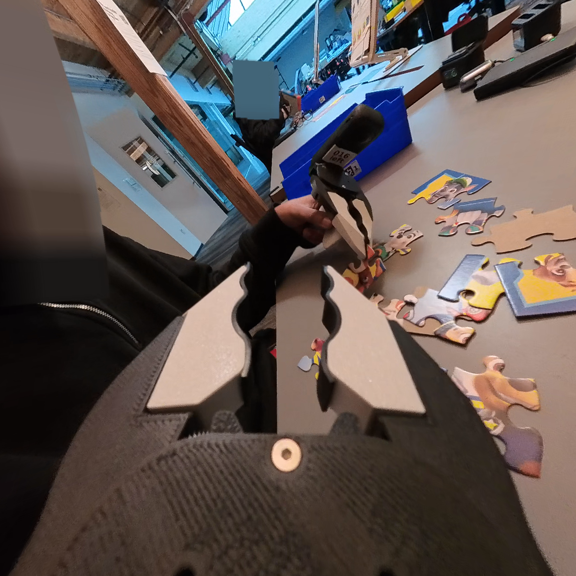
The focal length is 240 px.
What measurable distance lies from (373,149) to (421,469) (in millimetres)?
581

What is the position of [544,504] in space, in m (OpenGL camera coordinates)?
(0.135, -0.114, -0.127)

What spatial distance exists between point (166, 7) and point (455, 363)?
6653 millimetres

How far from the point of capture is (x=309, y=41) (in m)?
4.768

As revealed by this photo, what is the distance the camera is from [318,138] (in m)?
0.657

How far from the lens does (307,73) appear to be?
4.494 metres

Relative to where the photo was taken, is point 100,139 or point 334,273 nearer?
point 334,273

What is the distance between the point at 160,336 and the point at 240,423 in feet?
0.799

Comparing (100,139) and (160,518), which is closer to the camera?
(160,518)

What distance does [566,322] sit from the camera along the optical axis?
171 mm

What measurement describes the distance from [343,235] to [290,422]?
0.221 m

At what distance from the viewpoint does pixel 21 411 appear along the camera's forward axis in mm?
186

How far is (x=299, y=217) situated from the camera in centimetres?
36.2

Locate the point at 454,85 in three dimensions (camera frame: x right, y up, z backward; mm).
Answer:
(390, 473, -565)

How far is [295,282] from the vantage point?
0.424 meters

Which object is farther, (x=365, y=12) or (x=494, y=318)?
(x=365, y=12)

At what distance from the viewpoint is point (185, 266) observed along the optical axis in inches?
17.61
